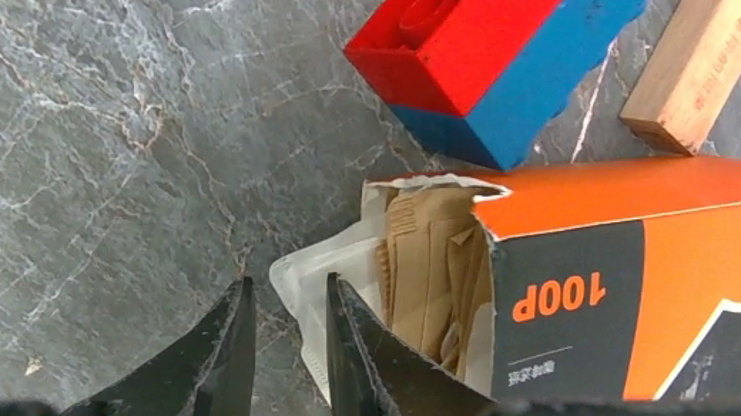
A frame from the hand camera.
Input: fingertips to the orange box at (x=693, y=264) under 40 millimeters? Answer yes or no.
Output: no
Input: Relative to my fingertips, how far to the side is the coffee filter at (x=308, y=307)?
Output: right 5 millimeters
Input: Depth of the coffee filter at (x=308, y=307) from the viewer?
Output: 157 millimeters
